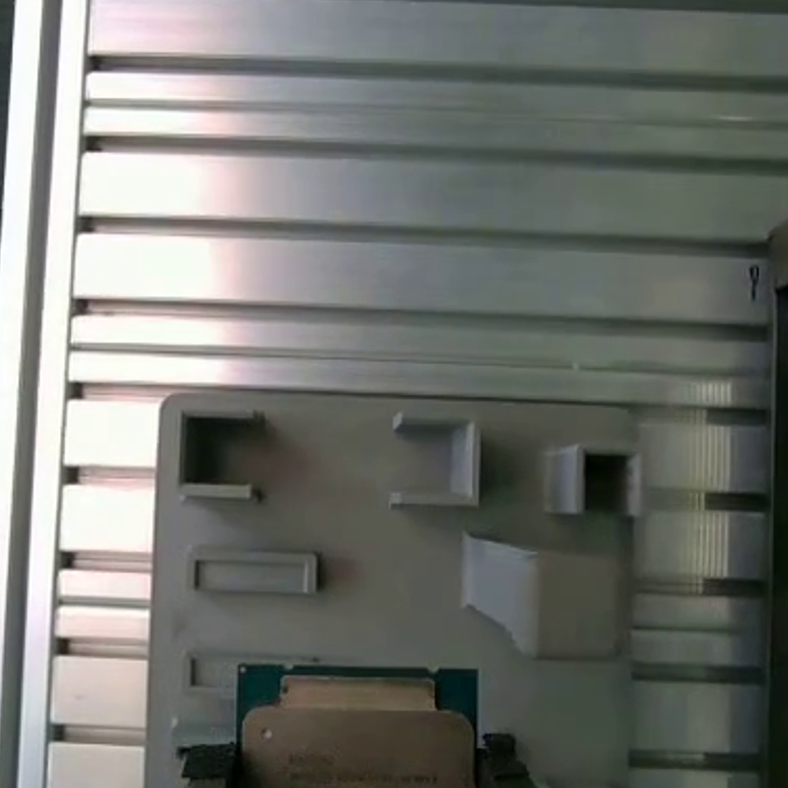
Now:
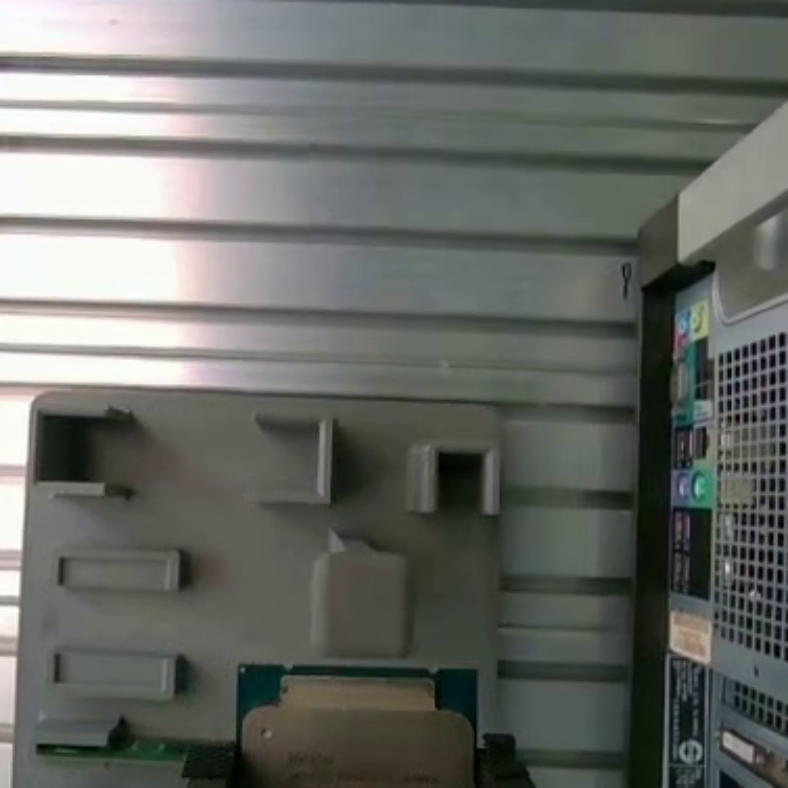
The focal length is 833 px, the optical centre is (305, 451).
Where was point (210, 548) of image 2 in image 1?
[344, 550]
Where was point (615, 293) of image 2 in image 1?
[743, 295]
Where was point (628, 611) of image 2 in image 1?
[763, 612]
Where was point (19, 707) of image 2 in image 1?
[151, 710]
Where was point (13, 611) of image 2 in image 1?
[143, 614]
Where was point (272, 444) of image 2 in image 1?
[406, 446]
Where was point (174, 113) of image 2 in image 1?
[305, 114]
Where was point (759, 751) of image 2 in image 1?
out of view
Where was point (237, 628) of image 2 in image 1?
[371, 630]
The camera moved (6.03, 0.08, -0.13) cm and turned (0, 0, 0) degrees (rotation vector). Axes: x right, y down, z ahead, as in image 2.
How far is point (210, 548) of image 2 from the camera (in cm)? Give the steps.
Same point in image 1: (344, 550)
Lens distortion: small
Corrected for the turn = (344, 550) rotated by (0, 0, 0) degrees = (344, 550)
Shift in x = 344 - 210 = 134 px
Pixels from centre = 344 - 305 = 39 px
Depth = (focal length · move right - pixels from centre · move ahead) / shift = (833 · 6.03 - 39 · (-0.13)) / 134 = (5022.99 - (-5.07)) / 134 = 5028.06 / 134 = 37.5 cm
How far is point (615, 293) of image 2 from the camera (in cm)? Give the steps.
Same point in image 1: (743, 295)
Lens distortion: small
Corrected for the turn = (743, 295) rotated by (0, 0, 0) degrees = (743, 295)
Shift in x = 743 - 615 = 128 px
Pixels from centre = 743 - 305 = 438 px
Depth = (focal length · move right - pixels from centre · move ahead) / shift = (833 · 6.03 - 438 · (-0.13)) / 128 = (5022.99 - (-56.94)) / 128 = 5079.93 / 128 = 39.7 cm
